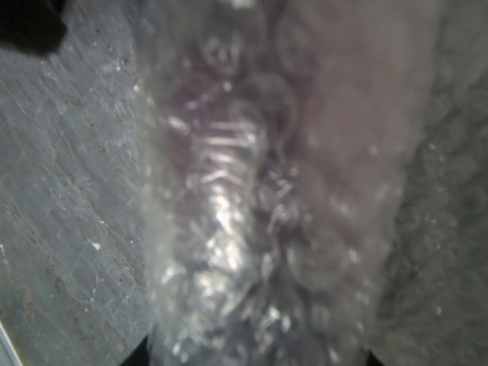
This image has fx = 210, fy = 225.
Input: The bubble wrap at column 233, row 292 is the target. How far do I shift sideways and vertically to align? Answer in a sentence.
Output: Move 0.3 inches left and 0.8 inches up to align with the bubble wrap at column 233, row 292.
